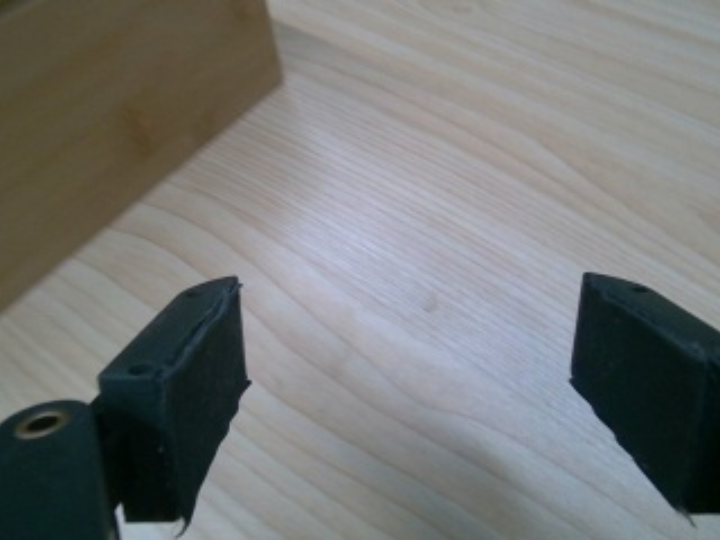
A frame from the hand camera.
<question>Estimate the camera's range to the point at (93, 489). Roughly is fine.</question>
<answer>2 in</answer>
<question>Estimate the camera's range to the point at (577, 28). Roughly is fine.</question>
<answer>9 in</answer>
<question>Estimate the camera's range to the point at (651, 37). Roughly is fine.</question>
<answer>9 in</answer>
<question>Estimate the camera's range to the point at (658, 280). Roughly is fine.</question>
<answer>6 in</answer>
<question>Estimate the camera's range to the point at (356, 264). Roughly is fine.</question>
<answer>7 in</answer>
<question>Estimate the camera's range to the point at (210, 124). Roughly is fine.</question>
<answer>8 in</answer>
<question>Find the distance between the point at (651, 37) and the point at (658, 280). Roughly is fine.</question>
<answer>5 in</answer>
<question>Range to the point at (637, 57)? Roughly is fine.</question>
<answer>8 in</answer>
